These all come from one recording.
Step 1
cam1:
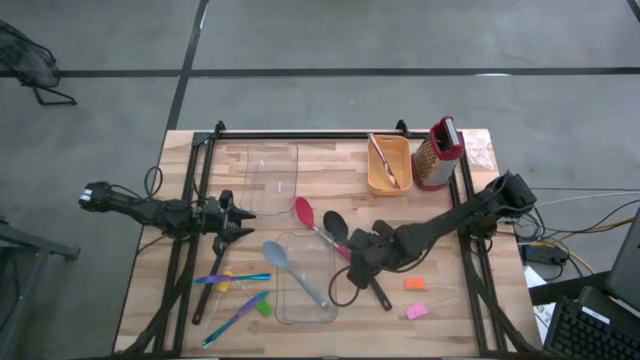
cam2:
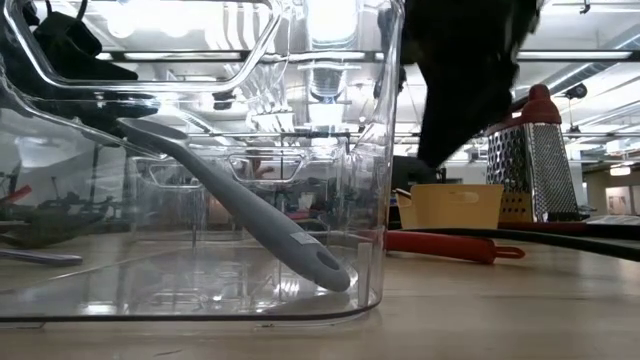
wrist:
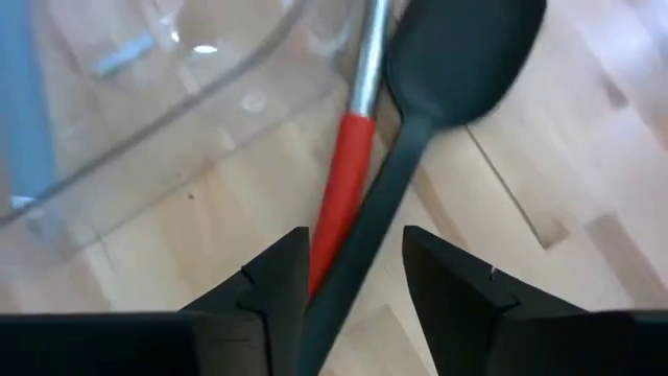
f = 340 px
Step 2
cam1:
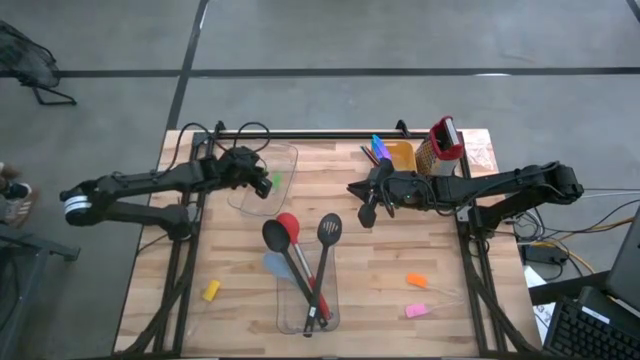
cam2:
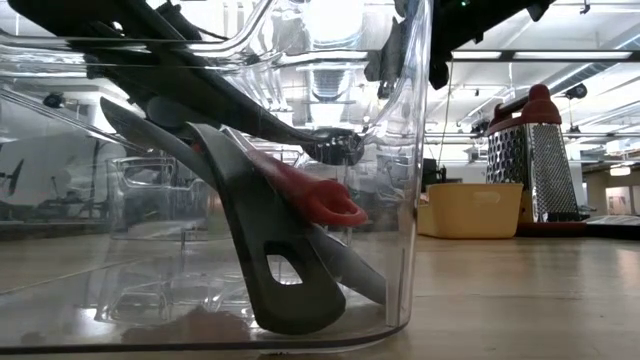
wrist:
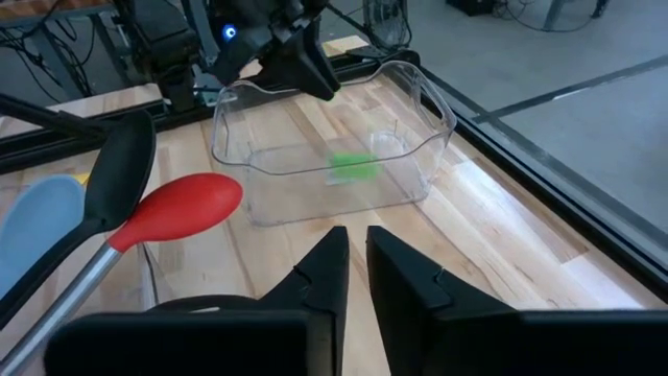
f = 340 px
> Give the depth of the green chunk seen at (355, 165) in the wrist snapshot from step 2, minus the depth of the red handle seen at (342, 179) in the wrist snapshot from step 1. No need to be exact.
18 centimetres
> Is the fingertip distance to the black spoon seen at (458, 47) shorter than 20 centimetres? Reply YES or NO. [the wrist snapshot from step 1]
YES
